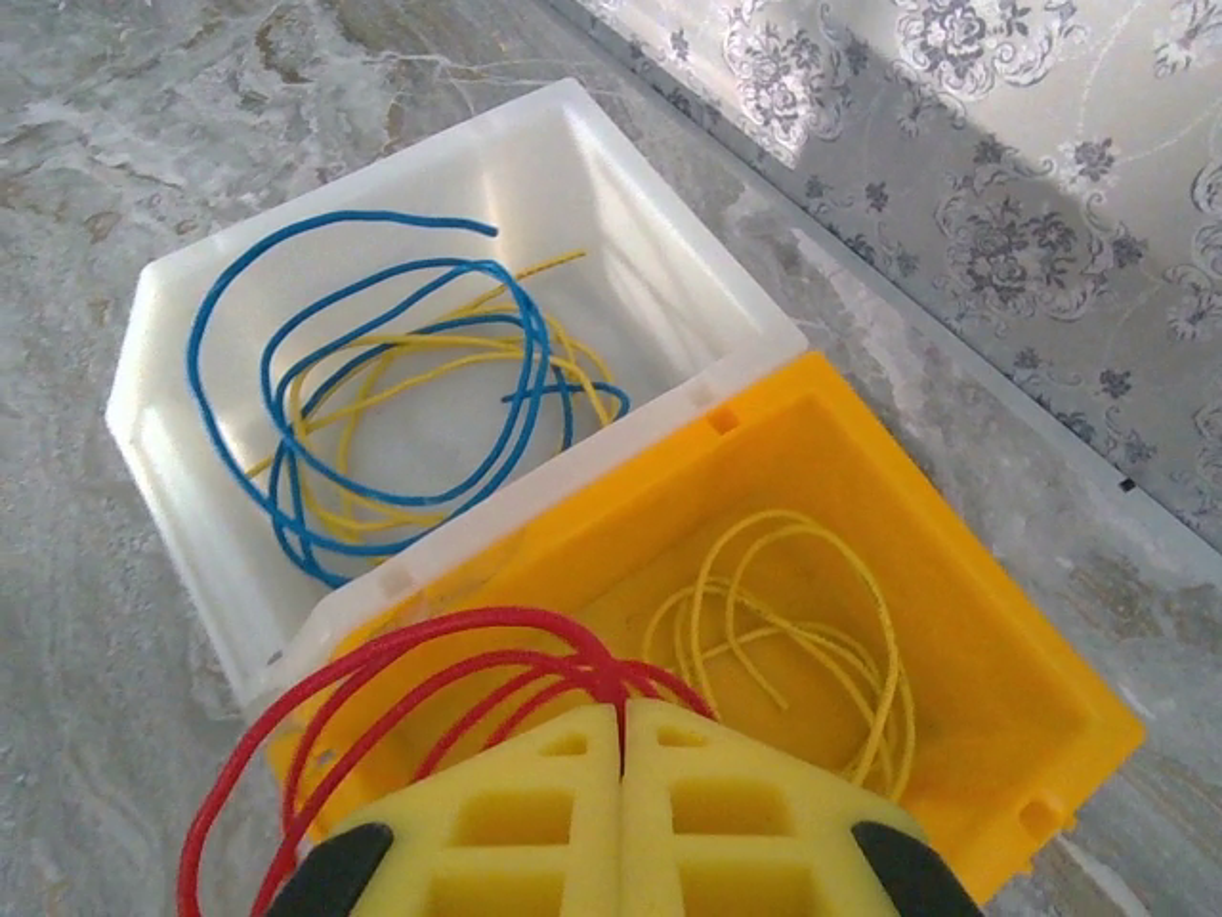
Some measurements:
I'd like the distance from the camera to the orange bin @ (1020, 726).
177 mm
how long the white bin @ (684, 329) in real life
184 mm
